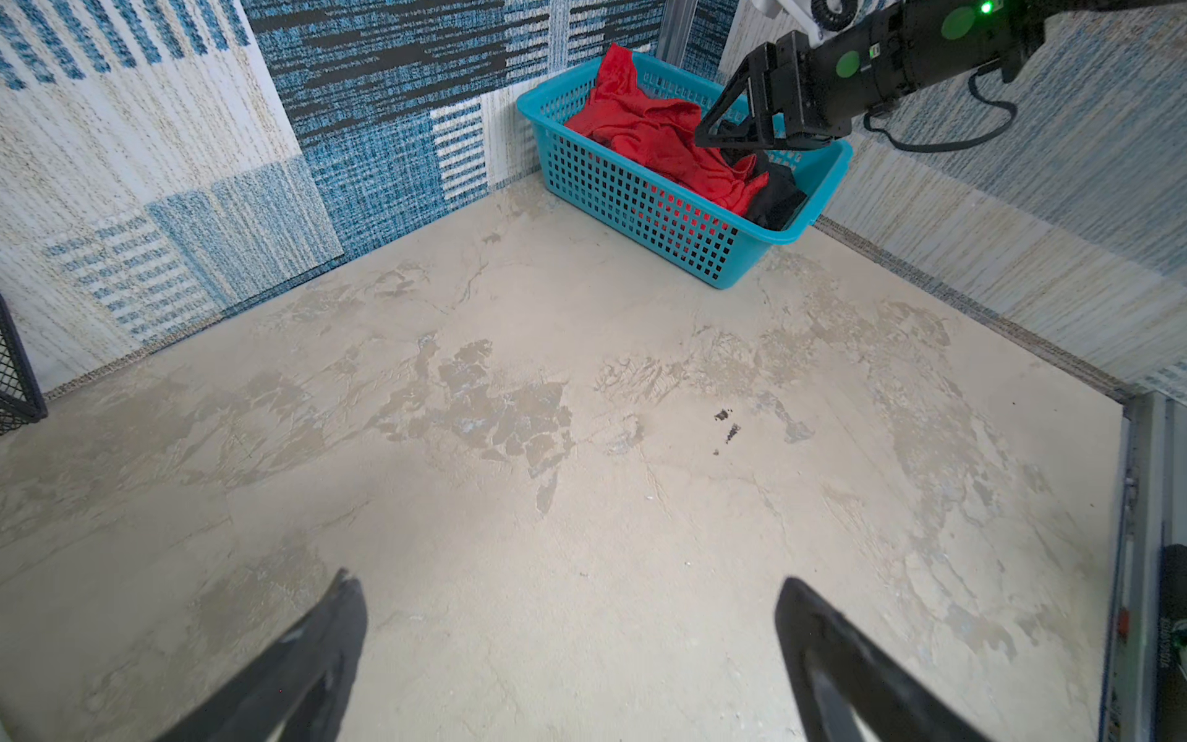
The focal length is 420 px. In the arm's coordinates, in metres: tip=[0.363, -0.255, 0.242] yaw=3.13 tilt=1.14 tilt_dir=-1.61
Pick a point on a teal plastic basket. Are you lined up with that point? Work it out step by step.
Teal plastic basket: pixel (706, 240)
Where the gripper would land, going straight down: (542, 672)
Error right in the picture ≈ 0.163 m
Error up in the picture ≈ 0.349 m
Picture right, in the arm's axes = (cos(yaw), sin(yaw)) = (cos(3.13), sin(3.13)) = (-1.000, 0.012)
Picture up, in the arm's axes = (-sin(yaw), cos(yaw)) = (-0.012, -1.000)
Move = error right × picture right + error up × picture up = 0.163 × (-1.000, 0.012) + 0.349 × (-0.012, -1.000) = (-0.167, -0.347) m
Goal = tip + move = (0.363, -0.255) + (-0.167, -0.347) = (0.196, -0.602) m
Length of the move = √((-0.167)² + (-0.347)²) = 0.385 m
Lined up (within 0.02 m)? 0.385 ≥ 0.02, so no
